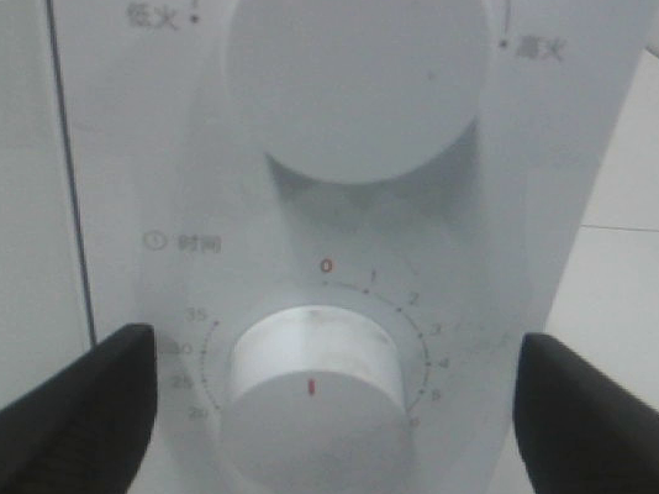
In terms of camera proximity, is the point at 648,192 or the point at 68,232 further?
the point at 648,192

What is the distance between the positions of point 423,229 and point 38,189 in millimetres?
68

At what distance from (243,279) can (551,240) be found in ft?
0.192

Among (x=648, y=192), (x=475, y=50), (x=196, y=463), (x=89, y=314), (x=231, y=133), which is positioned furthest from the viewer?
(x=648, y=192)

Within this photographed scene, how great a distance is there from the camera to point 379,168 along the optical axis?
0.090m

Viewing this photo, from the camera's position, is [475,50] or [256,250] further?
[256,250]

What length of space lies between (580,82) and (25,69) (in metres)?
0.089

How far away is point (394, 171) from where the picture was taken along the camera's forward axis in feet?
0.297

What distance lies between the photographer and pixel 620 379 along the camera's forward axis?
0.969 feet

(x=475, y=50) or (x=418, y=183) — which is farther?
(x=418, y=183)

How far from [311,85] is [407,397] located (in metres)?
0.078

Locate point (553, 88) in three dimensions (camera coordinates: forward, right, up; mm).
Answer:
(100, 37, 26)

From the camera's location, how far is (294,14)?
0.078 meters

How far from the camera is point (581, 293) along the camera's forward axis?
35.1cm

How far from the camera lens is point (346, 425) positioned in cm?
11.8

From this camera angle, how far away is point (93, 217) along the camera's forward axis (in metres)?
0.111

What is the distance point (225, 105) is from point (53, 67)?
0.027 m

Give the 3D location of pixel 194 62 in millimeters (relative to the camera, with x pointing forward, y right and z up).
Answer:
(97, -21, 29)

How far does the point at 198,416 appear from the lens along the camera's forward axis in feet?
0.451

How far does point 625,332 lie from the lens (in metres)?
0.325

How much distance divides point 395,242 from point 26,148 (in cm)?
6.6

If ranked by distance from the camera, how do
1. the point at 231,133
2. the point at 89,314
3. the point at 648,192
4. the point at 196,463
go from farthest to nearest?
the point at 648,192, the point at 196,463, the point at 89,314, the point at 231,133

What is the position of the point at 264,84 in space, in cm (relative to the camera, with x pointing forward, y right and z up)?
(8.3, -0.9, 2.2)
